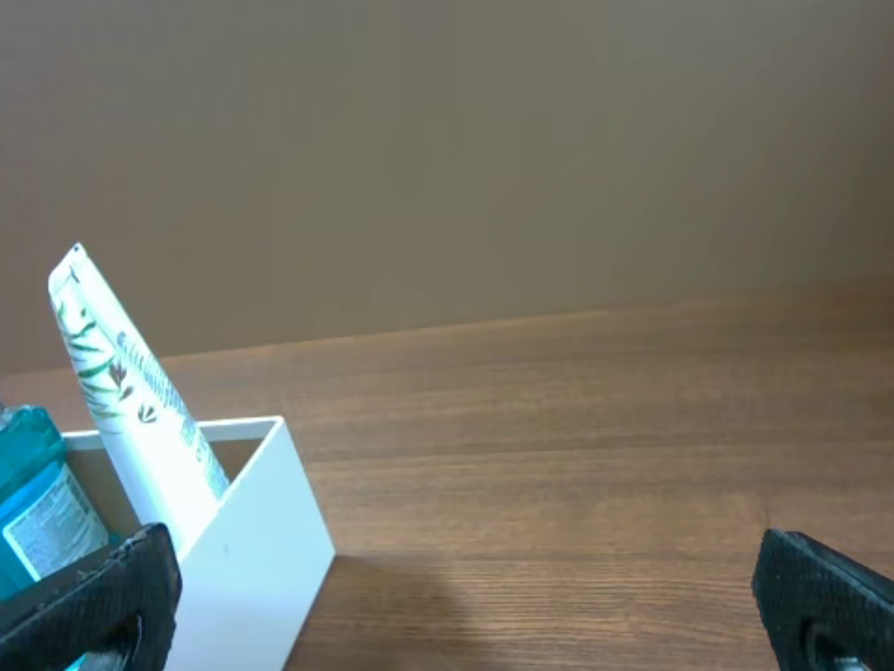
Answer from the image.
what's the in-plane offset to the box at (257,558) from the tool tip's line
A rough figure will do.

left: 108 mm, down: 145 mm

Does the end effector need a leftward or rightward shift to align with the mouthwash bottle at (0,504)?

left

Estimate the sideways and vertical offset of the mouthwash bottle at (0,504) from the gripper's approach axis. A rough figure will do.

left: 232 mm, down: 122 mm

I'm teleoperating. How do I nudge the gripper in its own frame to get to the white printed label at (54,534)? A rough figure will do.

left: 223 mm, down: 152 mm, forward: 166 mm

